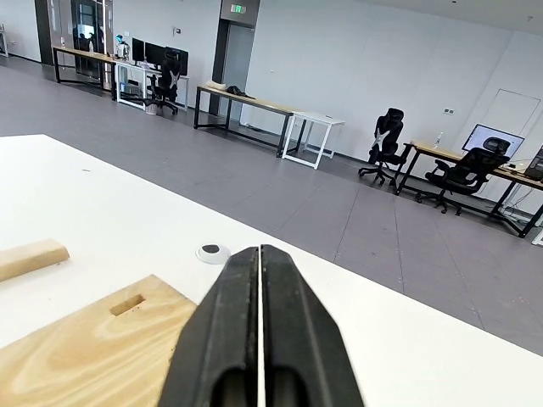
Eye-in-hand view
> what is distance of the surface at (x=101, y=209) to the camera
44.9 cm
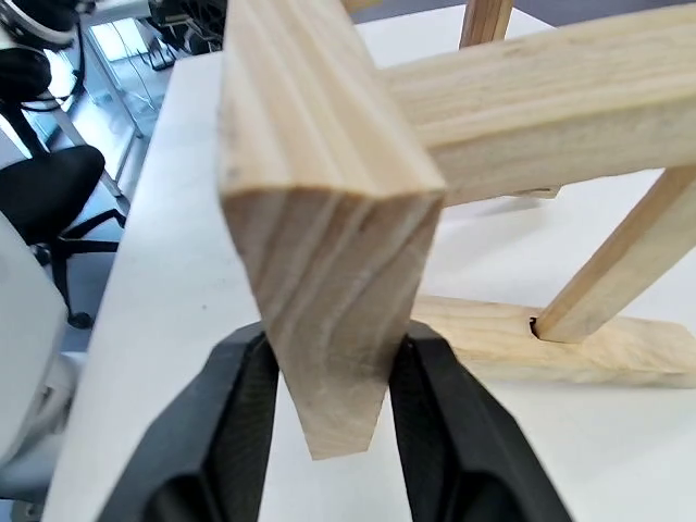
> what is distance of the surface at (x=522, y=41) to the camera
8.1 cm
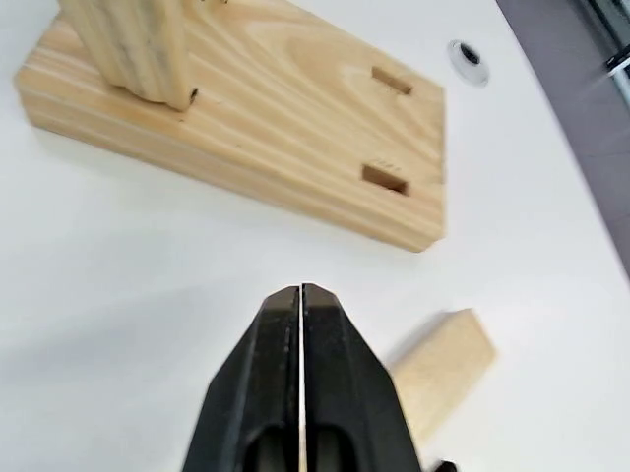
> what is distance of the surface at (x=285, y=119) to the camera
15.9 cm
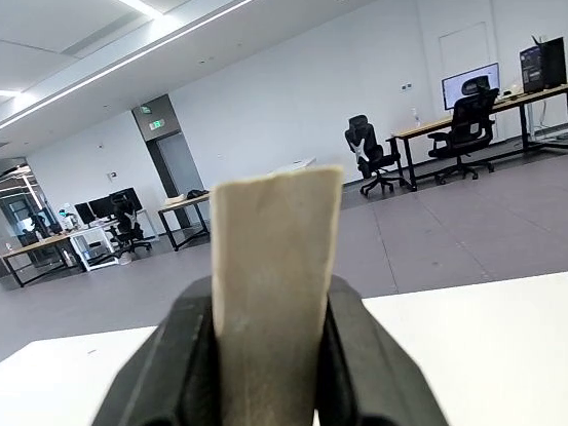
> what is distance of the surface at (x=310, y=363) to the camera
6.5 cm
